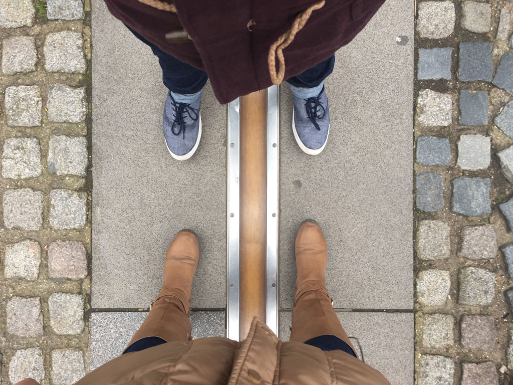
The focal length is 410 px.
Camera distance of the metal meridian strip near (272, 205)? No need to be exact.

Approximately 115 centimetres.

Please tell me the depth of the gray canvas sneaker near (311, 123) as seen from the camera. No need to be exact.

The depth is 111 centimetres.

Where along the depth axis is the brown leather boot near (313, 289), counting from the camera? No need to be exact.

The camera is 107 centimetres from the brown leather boot near (313, 289).

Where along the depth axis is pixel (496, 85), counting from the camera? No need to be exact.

The camera is 114 centimetres from pixel (496, 85).

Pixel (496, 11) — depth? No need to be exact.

Its depth is about 114 centimetres.

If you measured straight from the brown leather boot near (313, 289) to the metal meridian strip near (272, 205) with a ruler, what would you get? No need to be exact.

Looks like 25 centimetres.

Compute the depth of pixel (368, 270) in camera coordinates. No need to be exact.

It's 115 centimetres away.

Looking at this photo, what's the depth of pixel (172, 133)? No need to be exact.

111 centimetres or so.

